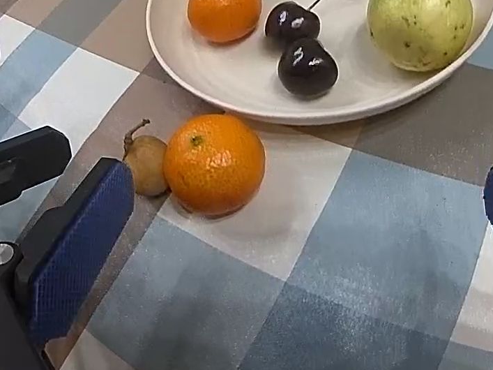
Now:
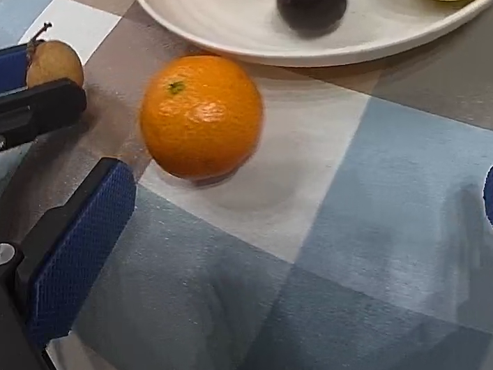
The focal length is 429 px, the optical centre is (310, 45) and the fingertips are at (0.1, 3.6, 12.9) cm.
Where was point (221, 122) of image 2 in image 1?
[232, 168]
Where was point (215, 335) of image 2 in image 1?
[217, 343]
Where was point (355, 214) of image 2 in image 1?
[338, 243]
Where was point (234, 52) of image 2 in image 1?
[241, 111]
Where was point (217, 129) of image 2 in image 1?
[229, 173]
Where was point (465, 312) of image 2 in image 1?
[430, 324]
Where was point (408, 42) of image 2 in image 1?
[385, 106]
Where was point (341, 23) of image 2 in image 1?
[330, 89]
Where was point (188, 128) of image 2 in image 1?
[208, 172]
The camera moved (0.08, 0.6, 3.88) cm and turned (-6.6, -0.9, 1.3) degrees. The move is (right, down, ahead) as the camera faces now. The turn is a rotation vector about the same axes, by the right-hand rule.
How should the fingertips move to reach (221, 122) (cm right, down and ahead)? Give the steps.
Same point in image 1: (232, 168)
Lens distortion: small
Corrected for the turn = (232, 168) rotated by (6.6, 0.9, -1.3) degrees = (243, 117)
Shift in x = 243 - 221 = 22 px
Pixels from centre = 243 - 310 = -67 px
Depth = (focal length * move right - pixels from centre * move ahead) / shift = (429 * 0.08 - (-67) * 3.88) / 22 = (34.32 - (-259.96)) / 22 = 294.28 / 22 = 13.4 cm
Right of the camera ~ -2.9 cm
Down from the camera ~ 2.5 cm
Offset = (right, down, depth) - fingertips = (-2.9, 2.5, 13.4) - (0.1, 3.6, 12.9) = (-3.0, -1.1, 0.5) cm
Is that point where the fingertips would close? maybe
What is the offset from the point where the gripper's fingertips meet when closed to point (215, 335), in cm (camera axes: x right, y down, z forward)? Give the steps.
Same point in image 1: (217, 343)
Lens distortion: too large to triangulate
Estimated depth ~ 12.1 cm
Right of the camera ~ -3.3 cm
Down from the camera ~ 10.0 cm
Offset = (right, down, depth) - fingertips = (-3.3, 10.0, 12.1) - (0.1, 3.6, 12.9) = (-3.4, 6.4, -0.8) cm
Is that point where the fingertips would close? no
